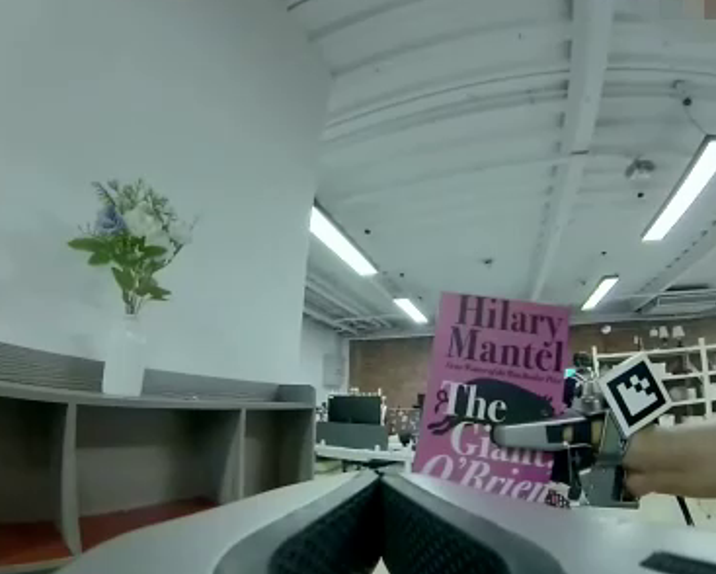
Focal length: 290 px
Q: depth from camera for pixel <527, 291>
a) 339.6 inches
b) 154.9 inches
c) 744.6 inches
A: b
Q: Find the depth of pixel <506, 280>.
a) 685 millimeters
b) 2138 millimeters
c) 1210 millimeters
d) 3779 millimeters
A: d
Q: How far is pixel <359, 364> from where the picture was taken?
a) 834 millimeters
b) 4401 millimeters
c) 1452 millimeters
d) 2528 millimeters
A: b
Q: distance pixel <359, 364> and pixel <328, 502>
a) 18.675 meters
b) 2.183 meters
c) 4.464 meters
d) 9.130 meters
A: c
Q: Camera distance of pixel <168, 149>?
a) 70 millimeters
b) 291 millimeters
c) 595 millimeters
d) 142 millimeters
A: c
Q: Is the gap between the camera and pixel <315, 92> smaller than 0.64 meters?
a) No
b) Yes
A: a
